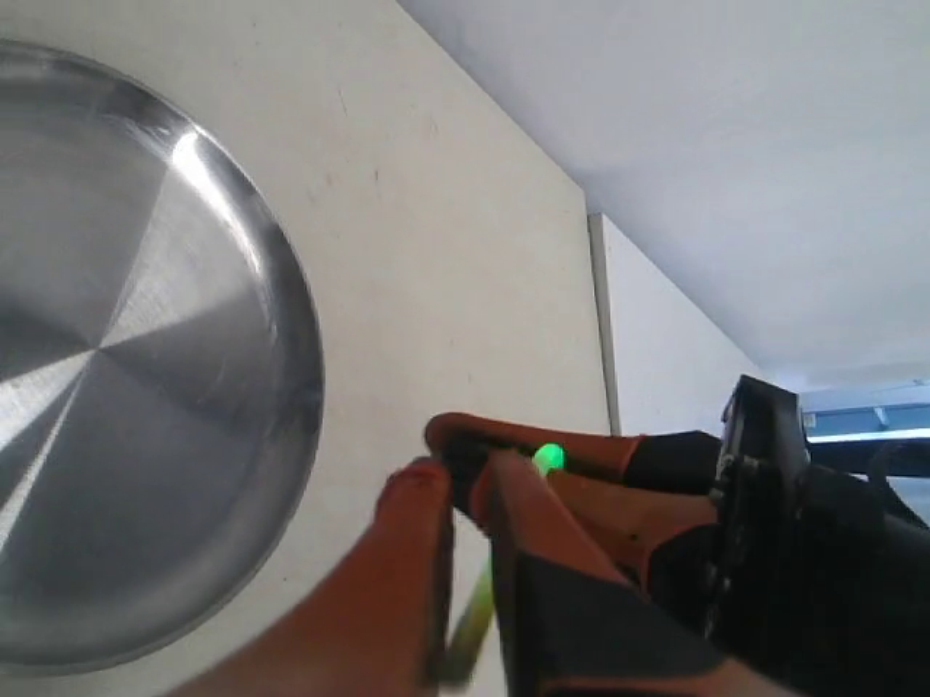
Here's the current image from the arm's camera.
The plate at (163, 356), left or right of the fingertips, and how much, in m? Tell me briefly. It's 0.137 metres to the left.
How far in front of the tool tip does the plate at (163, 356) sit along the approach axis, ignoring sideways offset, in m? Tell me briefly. 0.198 metres.
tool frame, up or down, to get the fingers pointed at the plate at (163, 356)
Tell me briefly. Go down.
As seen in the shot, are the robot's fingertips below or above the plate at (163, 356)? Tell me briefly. In the shot, the robot's fingertips are below the plate at (163, 356).
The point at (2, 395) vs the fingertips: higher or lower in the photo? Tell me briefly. In the photo, the point at (2, 395) appears higher than the fingertips.
